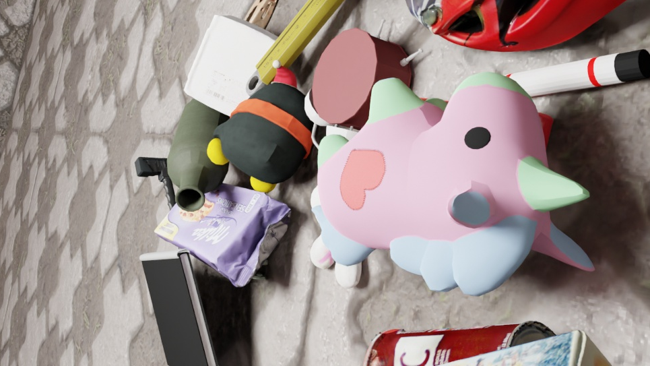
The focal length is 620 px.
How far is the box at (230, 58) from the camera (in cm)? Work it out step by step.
Endpoints: (247, 22), (211, 108)
True span ≈ 11.8 cm
Apparent span = √((247 - 211)² + (108 - 22)²) = 93 px
Distance from the camera = focal length × true span / apparent span = 620 × 11.8 / 93 = 78.7 cm
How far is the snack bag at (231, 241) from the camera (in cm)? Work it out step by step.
Endpoints: (174, 205), (263, 263)
True span ≈ 12.3 cm
Apparent span = √((263 - 174)² + (263 - 205)²) = 106 px
Distance from the camera = focal length × true span / apparent span = 620 × 12.3 / 106 = 71.9 cm
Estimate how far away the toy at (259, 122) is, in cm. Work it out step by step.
Endpoints: (294, 74), (210, 161)
True span ≈ 13.0 cm
Apparent span = √((294 - 210)² + (161 - 74)²) = 121 px
Distance from the camera = focal length × true span / apparent span = 620 × 13.0 / 121 = 66.6 cm
